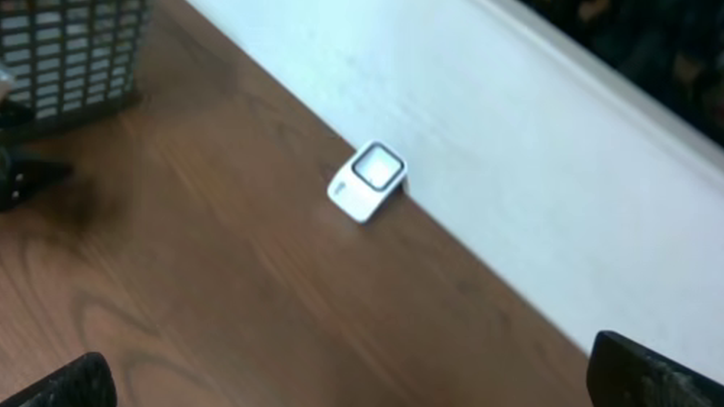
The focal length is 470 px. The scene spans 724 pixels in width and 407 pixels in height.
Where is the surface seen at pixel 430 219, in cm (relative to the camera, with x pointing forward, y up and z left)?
(91.5, -3.1, -13.1)

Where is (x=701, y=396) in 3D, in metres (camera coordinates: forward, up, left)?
(0.069, -0.028, -0.049)

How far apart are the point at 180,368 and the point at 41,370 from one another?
0.476 feet

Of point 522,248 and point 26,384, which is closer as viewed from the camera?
point 26,384

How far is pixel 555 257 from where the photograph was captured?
820 millimetres

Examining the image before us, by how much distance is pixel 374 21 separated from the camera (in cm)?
82.3

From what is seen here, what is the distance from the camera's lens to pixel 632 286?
77.1 centimetres

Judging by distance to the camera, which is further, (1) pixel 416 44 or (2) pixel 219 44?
(2) pixel 219 44

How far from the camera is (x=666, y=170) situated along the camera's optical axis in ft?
2.222

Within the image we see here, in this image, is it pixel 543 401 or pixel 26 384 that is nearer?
pixel 26 384

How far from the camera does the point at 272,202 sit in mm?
772

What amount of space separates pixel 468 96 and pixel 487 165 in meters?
0.123

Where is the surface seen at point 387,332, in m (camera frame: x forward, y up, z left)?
(0.707, -0.194, -0.037)

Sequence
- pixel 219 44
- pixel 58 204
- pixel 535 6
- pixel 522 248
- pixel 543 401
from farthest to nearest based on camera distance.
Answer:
pixel 219 44 > pixel 522 248 > pixel 543 401 > pixel 535 6 > pixel 58 204

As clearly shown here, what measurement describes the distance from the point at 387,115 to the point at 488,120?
19.2 centimetres

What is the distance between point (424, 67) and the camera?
0.806m

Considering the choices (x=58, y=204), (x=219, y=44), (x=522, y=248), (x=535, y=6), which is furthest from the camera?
(x=219, y=44)

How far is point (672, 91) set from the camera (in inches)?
25.65

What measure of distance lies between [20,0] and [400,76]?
1.839 ft

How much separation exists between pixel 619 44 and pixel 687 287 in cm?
37.7

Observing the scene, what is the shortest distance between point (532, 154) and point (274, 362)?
50.9cm

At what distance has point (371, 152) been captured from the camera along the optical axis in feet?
2.732

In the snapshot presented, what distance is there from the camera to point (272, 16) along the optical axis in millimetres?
936
